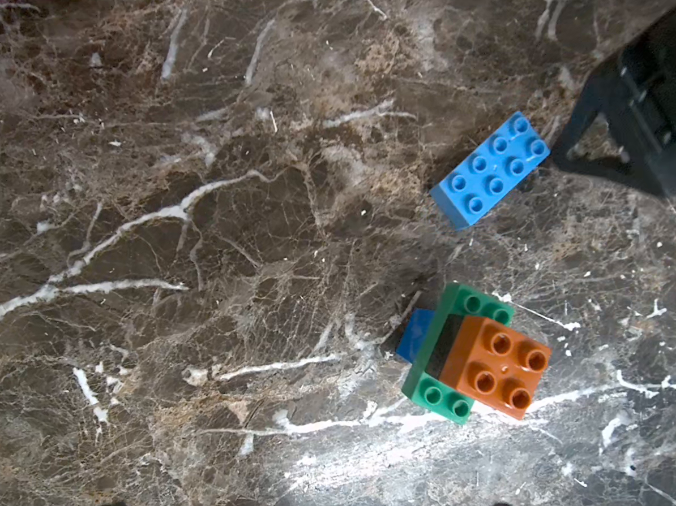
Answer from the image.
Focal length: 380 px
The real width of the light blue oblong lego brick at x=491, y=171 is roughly 31 millimetres.
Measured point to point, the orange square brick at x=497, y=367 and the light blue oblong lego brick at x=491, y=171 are 127 millimetres apart.
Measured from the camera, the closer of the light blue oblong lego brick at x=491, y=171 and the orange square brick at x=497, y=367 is the orange square brick.
